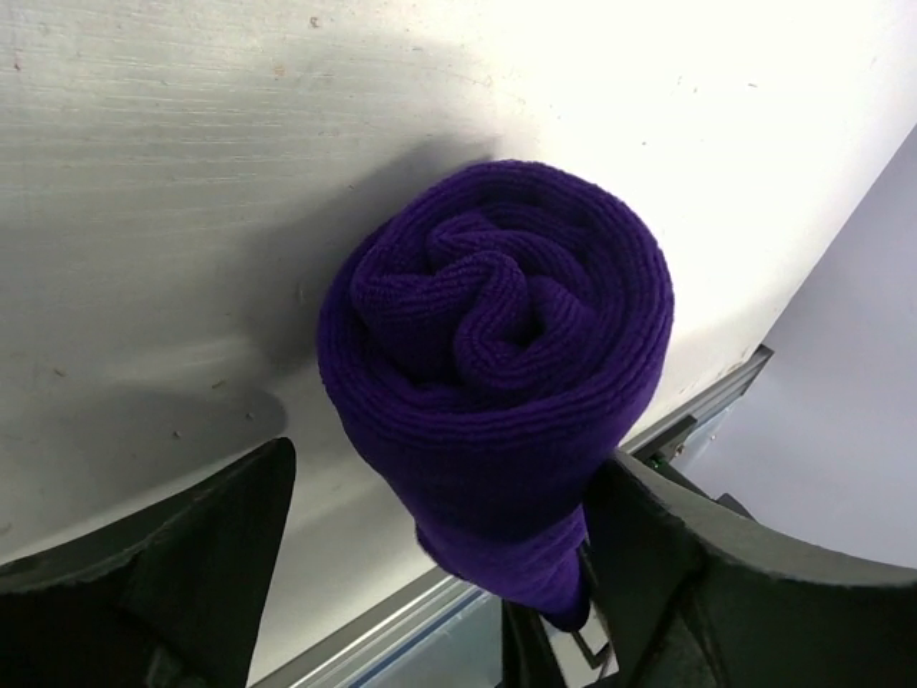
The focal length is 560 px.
- how much left or right till im lined up with the purple roll at pixel 495,326
I need it in m.
- 0.013 m to the right.
- What's the distance to the purple roll at pixel 495,326 from the camera position?
A: 0.200 m
B: 0.381 m
C: 0.105 m
D: 0.726 m
- C
